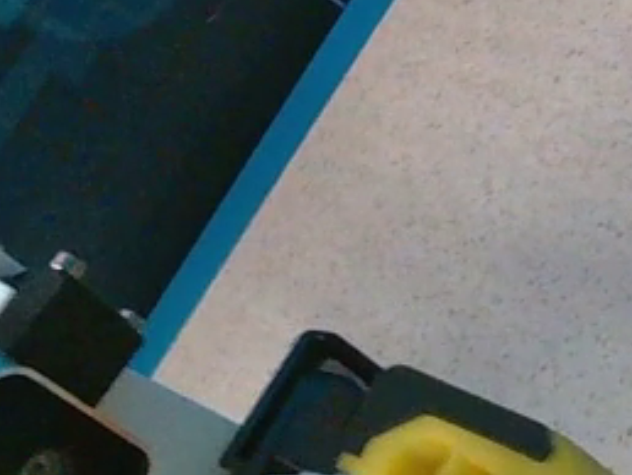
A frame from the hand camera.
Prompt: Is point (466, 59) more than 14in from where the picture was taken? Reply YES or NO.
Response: YES

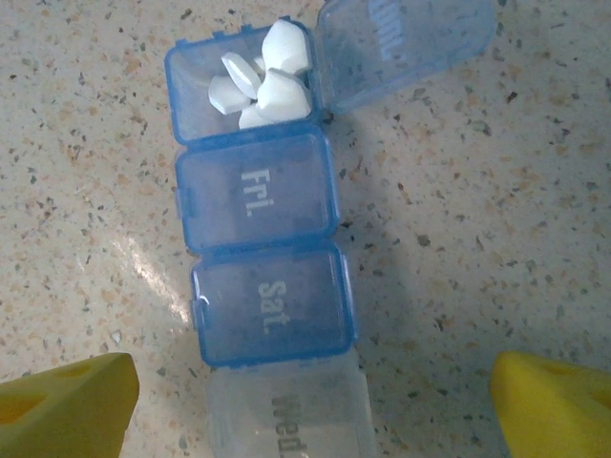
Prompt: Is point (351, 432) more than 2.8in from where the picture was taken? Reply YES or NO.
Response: YES

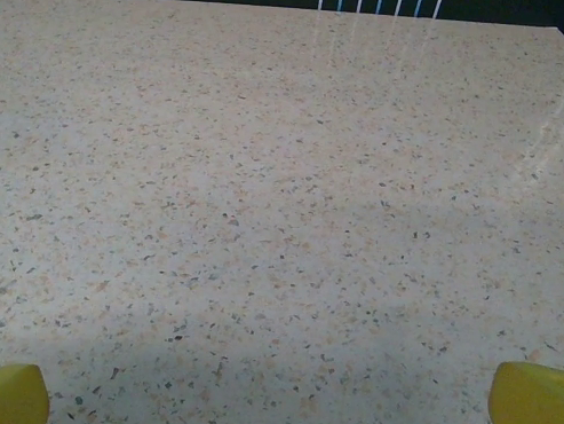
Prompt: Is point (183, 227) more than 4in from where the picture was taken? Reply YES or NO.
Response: YES

